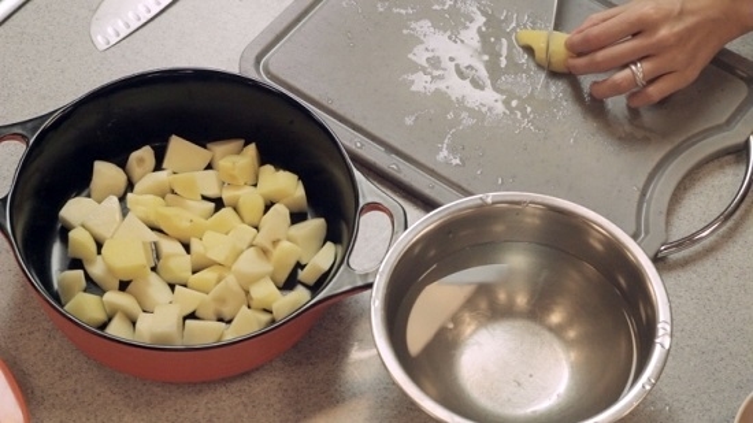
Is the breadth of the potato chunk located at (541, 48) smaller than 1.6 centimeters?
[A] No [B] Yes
A
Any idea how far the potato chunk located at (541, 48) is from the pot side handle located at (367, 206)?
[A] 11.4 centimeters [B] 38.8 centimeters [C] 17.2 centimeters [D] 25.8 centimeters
D
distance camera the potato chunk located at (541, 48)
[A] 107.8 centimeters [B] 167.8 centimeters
A
